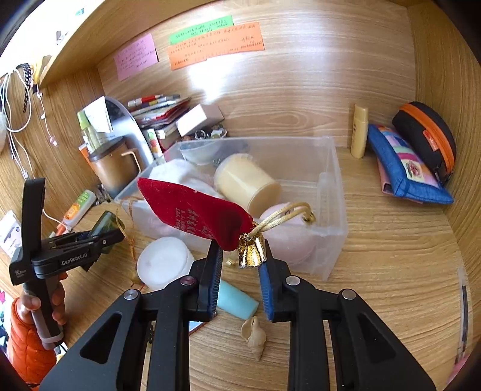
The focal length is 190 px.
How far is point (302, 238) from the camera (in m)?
0.126
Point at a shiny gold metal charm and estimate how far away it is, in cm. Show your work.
Pixel: (251, 250)
Edges: (238, 251), (265, 249)
Size in pixels = √((265 - 238)² + (251 - 249)²) = 27 px
True size ≈ 1.5 cm
Distance = focal length × true size / size in pixels = 190 × 1.5 / 27 = 10.6 cm
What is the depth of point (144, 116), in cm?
30.6
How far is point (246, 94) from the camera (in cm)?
33.6
